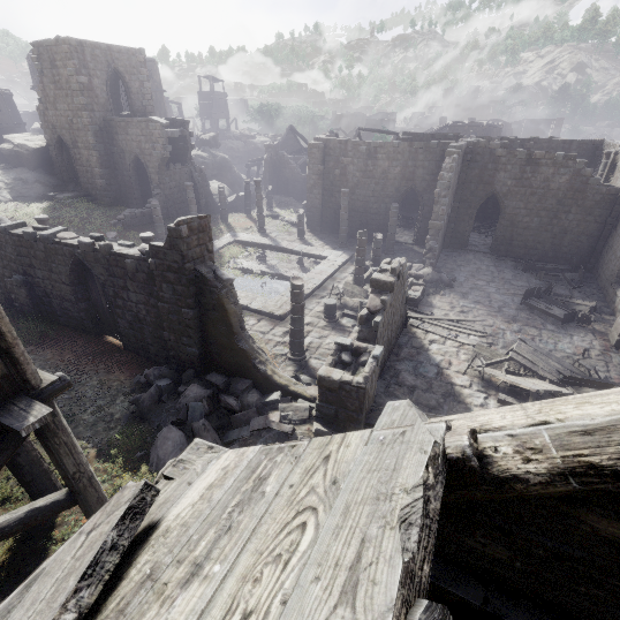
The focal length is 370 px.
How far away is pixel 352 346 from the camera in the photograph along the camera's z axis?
1034 cm

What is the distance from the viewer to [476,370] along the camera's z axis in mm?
13810

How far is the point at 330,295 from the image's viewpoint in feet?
61.1

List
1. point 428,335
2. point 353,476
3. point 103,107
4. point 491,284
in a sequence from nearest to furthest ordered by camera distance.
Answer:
point 353,476 → point 428,335 → point 491,284 → point 103,107

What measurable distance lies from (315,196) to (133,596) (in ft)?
95.3

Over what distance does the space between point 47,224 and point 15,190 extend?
47.2 ft

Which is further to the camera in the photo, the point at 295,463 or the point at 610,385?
the point at 610,385

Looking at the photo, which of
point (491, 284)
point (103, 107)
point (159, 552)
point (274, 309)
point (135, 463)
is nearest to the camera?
point (159, 552)

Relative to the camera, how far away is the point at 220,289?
10.7m

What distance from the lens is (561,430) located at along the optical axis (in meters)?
1.64

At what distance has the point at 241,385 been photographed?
37.7ft

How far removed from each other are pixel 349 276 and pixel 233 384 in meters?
12.2

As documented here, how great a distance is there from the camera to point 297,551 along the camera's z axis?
154 cm

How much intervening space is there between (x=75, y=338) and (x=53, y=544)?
9.17 meters

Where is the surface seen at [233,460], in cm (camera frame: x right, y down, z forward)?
(-55, 108, 263)

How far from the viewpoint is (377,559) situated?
48.0 inches

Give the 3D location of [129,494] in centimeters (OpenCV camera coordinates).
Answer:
(-113, 116, 229)

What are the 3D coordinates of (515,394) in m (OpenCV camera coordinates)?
(7.23, 2.98, 12.82)

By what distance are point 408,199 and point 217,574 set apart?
37229mm

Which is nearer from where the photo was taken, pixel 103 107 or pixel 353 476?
pixel 353 476

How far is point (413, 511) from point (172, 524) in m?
1.59

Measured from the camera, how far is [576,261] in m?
23.4
